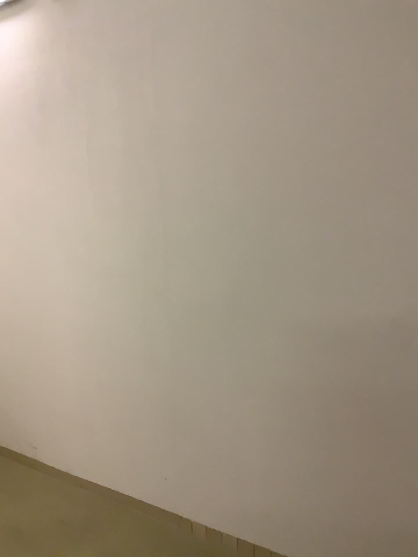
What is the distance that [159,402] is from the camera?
202cm

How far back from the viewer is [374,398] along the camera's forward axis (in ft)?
5.00

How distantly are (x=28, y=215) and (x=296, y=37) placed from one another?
1.47 metres

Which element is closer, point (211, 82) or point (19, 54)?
point (211, 82)

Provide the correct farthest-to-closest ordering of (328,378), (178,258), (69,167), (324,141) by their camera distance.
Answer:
(69,167), (178,258), (328,378), (324,141)

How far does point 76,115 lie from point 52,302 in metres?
0.89

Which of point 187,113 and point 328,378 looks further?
point 187,113

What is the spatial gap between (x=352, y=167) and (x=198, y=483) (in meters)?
1.42

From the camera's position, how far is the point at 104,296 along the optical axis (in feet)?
6.83

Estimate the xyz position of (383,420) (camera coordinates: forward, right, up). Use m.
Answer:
(1.52, 0.57, -0.48)

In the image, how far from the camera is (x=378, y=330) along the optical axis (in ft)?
4.84

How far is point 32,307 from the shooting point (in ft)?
7.75

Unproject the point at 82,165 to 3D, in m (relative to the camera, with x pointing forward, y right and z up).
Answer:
(2.01, -0.54, 0.46)

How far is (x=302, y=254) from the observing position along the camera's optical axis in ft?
5.15

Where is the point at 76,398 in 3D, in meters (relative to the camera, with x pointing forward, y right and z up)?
(2.31, -0.65, -0.62)

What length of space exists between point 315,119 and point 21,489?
226cm

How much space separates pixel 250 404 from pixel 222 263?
55 cm

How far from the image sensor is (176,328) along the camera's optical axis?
1905 mm

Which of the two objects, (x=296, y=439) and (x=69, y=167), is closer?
(x=296, y=439)

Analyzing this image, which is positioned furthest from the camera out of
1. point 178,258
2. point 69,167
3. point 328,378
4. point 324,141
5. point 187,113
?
point 69,167

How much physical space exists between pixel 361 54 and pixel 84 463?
7.12 feet

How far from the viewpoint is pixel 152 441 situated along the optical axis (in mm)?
2082

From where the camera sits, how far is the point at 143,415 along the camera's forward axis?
2.08 m
